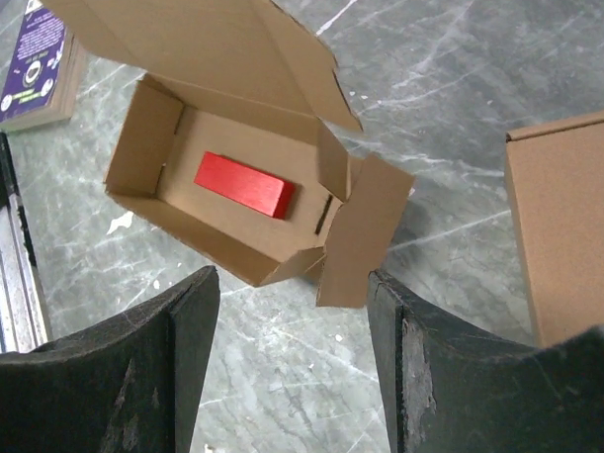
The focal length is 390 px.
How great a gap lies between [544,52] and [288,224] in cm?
20.1

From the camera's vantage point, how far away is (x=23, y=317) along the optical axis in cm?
40.9

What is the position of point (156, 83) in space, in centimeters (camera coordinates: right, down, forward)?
(-11.6, -11.4, 30.9)

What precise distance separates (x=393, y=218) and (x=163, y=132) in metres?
0.228

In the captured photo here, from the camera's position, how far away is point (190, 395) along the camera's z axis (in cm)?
11.4

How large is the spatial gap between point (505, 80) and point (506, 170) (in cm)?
8.8

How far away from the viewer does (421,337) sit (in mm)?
82

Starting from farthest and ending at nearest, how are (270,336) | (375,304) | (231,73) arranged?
(270,336), (231,73), (375,304)

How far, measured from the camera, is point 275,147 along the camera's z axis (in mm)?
303

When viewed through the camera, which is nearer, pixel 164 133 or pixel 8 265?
pixel 164 133

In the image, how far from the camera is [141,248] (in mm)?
355

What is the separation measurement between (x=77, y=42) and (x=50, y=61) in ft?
0.128

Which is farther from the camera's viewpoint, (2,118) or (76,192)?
(2,118)

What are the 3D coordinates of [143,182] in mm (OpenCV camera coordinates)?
(-141, -39, 348)

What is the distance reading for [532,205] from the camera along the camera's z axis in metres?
0.169

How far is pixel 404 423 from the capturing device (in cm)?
9.7

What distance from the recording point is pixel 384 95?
11.15 inches

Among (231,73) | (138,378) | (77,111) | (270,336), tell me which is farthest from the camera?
(77,111)

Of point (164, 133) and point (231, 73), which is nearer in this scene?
point (231, 73)

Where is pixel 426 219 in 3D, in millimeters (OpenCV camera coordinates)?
(80, -5, 249)

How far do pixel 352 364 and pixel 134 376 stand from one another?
19.2 cm

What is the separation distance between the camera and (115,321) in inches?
3.64

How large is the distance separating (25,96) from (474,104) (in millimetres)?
508
